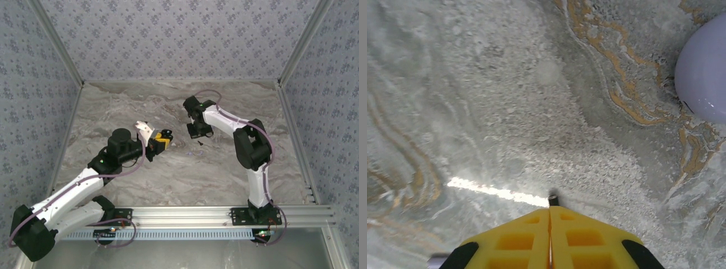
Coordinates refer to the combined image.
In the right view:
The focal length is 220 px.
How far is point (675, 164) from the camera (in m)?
0.124
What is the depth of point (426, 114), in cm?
11.6
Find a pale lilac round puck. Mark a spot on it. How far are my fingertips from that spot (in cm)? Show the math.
Where the fingertips would meet: at (549, 217), depth ≈ 9.3 cm
Pale lilac round puck: at (703, 67), depth ≈ 9.3 cm
Ahead = object depth − fingertip depth = 9.3 − 9.3 = 0.0 cm
Right of the fingertips ≈ 6.6 cm
Down from the fingertips ≈ -6.4 cm
Total distance = √(ahead² + right² + down²) = √(0.0² + 6.6² + (-6.4)²) = 9.2 cm
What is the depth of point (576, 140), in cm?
12.0
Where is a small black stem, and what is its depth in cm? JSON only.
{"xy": [552, 199], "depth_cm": 12.9}
